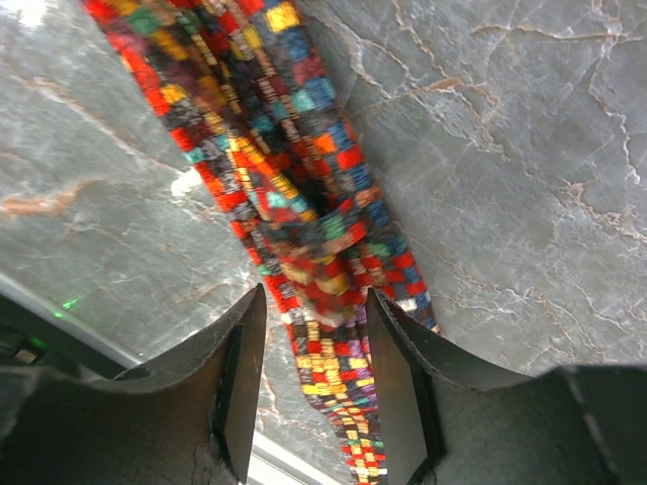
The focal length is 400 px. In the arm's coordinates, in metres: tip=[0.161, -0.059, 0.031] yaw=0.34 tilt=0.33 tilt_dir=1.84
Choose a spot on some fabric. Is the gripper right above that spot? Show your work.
Fabric: pixel (229, 73)
Where the gripper would land: (316, 288)
Offset right in the picture ≈ -0.026 m
Offset up in the picture ≈ 0.076 m
Picture right, in the arm's axes = (cos(yaw), sin(yaw)) = (cos(0.34), sin(0.34)) = (0.943, 0.333)
Picture up, in the arm's axes = (-sin(yaw), cos(yaw)) = (-0.333, 0.943)
Move = offset right × picture right + offset up × picture up = -0.026 × (0.943, 0.333) + 0.076 × (-0.333, 0.943) = (-0.050, 0.063) m
Target = tip + move = (0.161, -0.059) + (-0.050, 0.063) = (0.111, 0.004) m
Distance to move = √((-0.050)² + 0.063²) = 0.080 m
Lined up (within 0.02 m)? 0.080 ≥ 0.02, so no
